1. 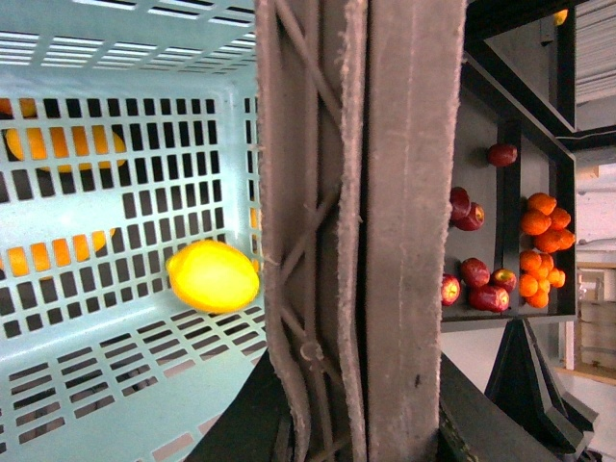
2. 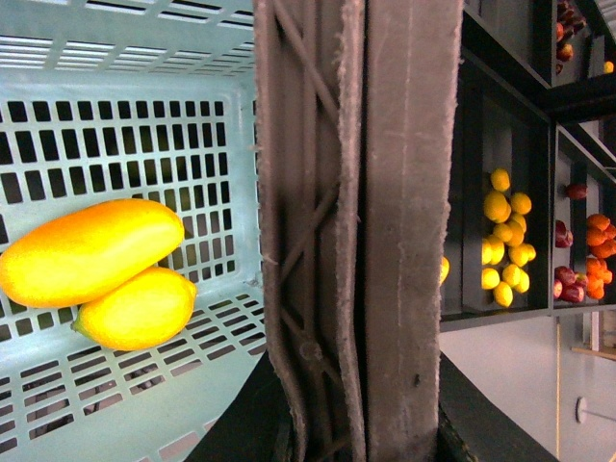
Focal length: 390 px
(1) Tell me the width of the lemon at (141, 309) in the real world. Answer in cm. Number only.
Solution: 5.2
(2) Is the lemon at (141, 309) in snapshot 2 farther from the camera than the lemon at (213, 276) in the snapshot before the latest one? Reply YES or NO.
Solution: NO
